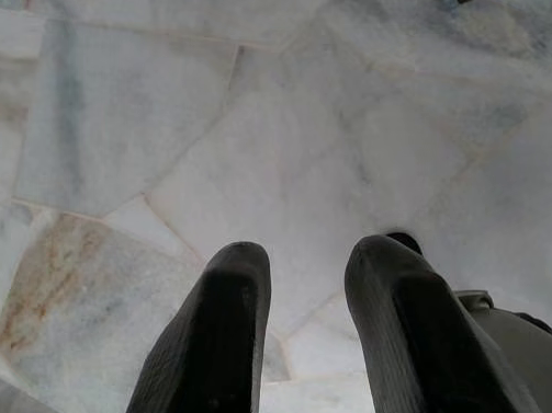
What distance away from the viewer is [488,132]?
622mm

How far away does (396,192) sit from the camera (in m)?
0.639

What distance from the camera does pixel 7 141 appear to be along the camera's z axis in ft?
2.578

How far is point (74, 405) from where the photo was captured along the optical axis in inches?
28.97

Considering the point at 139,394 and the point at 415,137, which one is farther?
the point at 415,137

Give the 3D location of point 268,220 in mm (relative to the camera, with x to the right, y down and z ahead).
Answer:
(-11, 22, 676)

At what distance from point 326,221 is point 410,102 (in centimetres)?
20.8

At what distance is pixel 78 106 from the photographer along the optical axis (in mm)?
754

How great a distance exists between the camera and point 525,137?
2.014ft

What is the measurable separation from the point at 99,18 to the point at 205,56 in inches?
8.02

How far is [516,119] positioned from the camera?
2.025ft

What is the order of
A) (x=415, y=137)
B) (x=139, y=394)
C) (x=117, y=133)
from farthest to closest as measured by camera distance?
1. (x=117, y=133)
2. (x=415, y=137)
3. (x=139, y=394)

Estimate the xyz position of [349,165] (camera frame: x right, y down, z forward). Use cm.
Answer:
(10.7, -5.8, 65.4)

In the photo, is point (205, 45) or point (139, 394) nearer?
point (139, 394)

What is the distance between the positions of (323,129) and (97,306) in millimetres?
463

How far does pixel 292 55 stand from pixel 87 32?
0.353 m

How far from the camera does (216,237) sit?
0.691 meters

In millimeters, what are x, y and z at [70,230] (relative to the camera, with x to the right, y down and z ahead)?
(-342, 41, 747)

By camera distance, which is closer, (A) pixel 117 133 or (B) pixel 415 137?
(B) pixel 415 137

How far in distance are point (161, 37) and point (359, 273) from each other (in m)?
0.720

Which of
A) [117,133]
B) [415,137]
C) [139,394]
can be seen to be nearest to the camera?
[139,394]

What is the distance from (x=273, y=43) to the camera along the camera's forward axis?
2.249 feet

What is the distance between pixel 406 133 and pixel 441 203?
11.1 cm
